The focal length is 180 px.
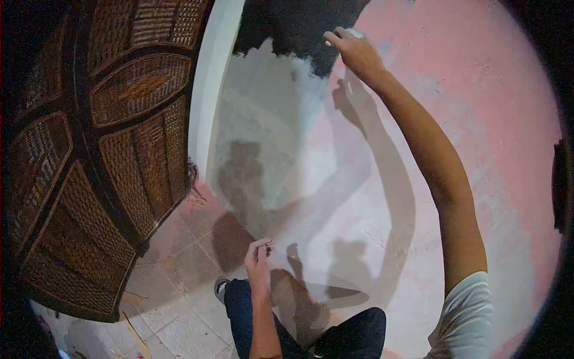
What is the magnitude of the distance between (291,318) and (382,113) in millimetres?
1203

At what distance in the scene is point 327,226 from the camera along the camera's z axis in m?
0.758

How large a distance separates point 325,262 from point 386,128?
68.4 cm

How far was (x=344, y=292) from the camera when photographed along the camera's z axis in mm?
859

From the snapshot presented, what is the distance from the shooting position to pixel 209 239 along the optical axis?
108.8 cm

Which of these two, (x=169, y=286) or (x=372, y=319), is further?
(x=169, y=286)

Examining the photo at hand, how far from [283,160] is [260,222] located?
44.7cm

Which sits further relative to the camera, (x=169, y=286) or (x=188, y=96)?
(x=169, y=286)

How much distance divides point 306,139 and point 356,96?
0.786 feet

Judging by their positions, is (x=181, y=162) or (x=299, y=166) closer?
(x=299, y=166)

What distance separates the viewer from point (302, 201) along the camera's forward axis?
2.593ft

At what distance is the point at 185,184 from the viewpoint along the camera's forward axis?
1038 millimetres

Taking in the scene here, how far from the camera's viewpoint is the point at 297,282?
107.4 centimetres

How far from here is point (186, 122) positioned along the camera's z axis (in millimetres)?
727

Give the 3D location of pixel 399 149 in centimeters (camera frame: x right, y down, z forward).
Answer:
(32.8, -10.8, 45.4)

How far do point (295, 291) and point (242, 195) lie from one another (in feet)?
2.283

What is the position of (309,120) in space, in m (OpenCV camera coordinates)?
(0.077, -0.230, 0.606)

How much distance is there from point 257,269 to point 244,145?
612 mm

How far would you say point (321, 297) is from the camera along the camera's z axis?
3.285 feet

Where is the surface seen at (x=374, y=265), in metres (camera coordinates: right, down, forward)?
(0.379, 0.342, 0.676)

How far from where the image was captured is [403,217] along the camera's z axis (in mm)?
528
